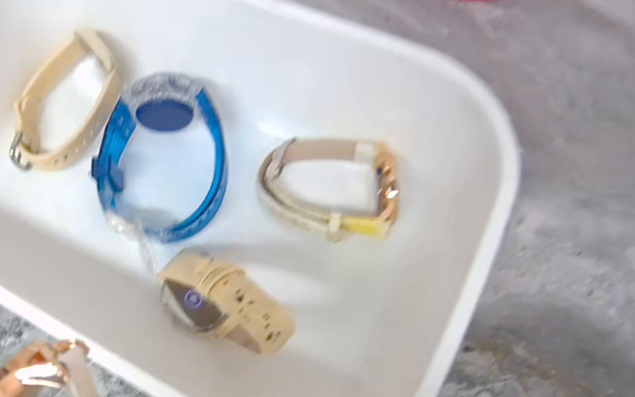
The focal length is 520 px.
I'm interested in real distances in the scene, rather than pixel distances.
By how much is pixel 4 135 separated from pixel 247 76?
0.132 meters

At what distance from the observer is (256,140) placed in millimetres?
286

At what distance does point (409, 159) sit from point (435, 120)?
2.3 centimetres

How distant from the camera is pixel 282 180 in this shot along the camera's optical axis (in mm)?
277

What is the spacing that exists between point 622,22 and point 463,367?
19.8 cm

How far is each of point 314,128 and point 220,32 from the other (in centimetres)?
6.5

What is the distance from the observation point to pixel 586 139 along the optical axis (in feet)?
1.041

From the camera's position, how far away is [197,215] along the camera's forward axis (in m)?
0.252

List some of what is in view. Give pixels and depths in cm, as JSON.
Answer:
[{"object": "storage box", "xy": [498, 156], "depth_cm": 23.3}, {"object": "blue watch", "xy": [159, 156], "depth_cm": 27.7}]

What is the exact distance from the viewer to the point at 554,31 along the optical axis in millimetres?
347

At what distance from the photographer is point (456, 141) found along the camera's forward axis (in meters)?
0.257

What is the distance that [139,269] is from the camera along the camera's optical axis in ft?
0.810

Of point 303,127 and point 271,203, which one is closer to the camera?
point 271,203

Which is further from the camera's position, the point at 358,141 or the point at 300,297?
the point at 358,141

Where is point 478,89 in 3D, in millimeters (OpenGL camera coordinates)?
(57, 37, -245)

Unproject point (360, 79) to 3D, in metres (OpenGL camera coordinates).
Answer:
(0.015, 0.049, -0.269)

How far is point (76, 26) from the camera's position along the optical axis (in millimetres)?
275

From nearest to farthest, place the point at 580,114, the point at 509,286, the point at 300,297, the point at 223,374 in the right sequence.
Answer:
1. the point at 223,374
2. the point at 300,297
3. the point at 509,286
4. the point at 580,114
